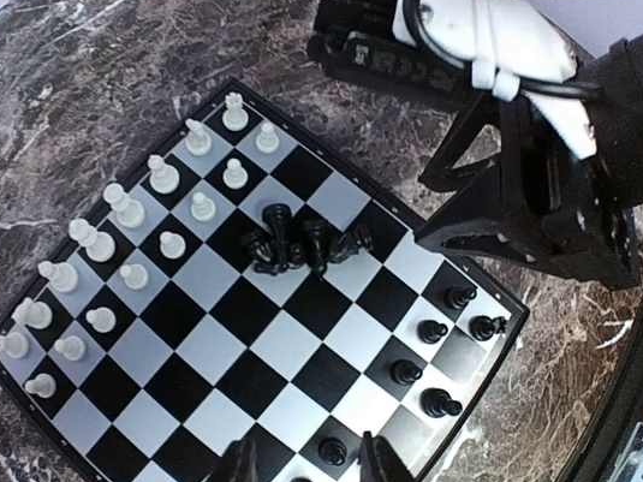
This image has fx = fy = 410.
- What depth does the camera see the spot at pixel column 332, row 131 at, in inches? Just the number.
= 12.1
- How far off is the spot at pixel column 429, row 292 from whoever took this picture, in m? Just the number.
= 0.265
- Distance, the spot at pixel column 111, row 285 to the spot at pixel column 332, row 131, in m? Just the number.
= 0.194
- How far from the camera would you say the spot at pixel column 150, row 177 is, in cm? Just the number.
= 26.0
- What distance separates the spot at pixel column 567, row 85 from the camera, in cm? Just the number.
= 11.8
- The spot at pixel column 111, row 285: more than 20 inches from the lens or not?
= No.
